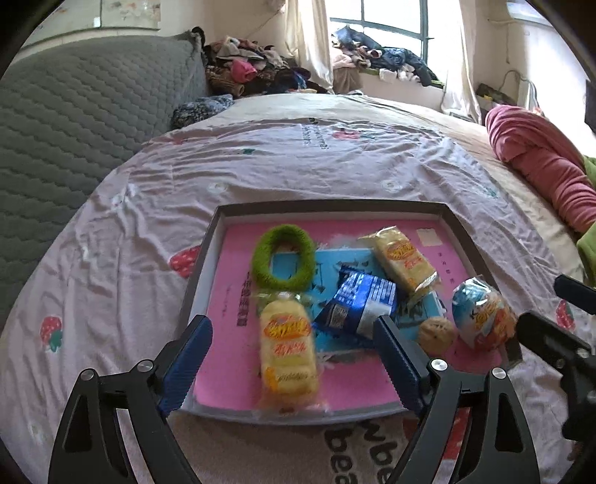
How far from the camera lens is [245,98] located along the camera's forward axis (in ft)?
3.780

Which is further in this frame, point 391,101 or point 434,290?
point 391,101

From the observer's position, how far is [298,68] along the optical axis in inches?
58.64

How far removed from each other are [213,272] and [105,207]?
0.330 m

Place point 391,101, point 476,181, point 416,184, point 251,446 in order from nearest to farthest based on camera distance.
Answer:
1. point 251,446
2. point 416,184
3. point 476,181
4. point 391,101

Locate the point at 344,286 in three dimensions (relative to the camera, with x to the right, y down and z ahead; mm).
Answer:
(42, 26, 190)

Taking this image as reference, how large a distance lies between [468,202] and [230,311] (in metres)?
0.403

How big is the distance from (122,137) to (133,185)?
37.8cm

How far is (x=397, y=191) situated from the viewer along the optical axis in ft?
1.049

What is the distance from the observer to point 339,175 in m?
0.349

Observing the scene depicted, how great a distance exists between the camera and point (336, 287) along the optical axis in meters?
0.219

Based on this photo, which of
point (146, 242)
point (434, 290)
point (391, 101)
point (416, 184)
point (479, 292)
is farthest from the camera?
point (391, 101)

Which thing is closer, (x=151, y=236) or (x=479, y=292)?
(x=479, y=292)

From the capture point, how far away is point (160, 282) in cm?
23.1

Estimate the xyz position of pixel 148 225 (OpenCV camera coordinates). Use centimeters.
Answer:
(-22.2, -4.6, 29.6)

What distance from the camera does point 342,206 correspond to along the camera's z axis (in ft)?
0.898

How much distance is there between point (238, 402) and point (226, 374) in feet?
0.084

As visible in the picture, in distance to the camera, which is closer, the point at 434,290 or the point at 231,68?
the point at 434,290

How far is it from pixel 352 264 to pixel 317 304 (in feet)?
0.199

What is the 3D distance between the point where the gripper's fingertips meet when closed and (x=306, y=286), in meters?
0.082

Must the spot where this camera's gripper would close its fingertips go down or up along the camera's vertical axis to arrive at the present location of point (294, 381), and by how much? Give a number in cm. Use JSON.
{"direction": "down", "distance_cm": 5.0}

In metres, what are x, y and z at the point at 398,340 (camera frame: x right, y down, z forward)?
(0.046, 0.037, 0.089)

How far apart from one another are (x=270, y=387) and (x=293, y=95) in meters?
1.393

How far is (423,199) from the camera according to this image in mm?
306

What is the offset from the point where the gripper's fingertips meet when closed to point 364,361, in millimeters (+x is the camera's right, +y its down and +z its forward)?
(58, 53, 38)

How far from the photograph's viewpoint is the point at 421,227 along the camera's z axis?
27.0 cm

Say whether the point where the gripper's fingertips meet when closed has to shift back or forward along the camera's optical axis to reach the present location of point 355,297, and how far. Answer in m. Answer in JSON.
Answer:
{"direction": "forward", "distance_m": 0.050}
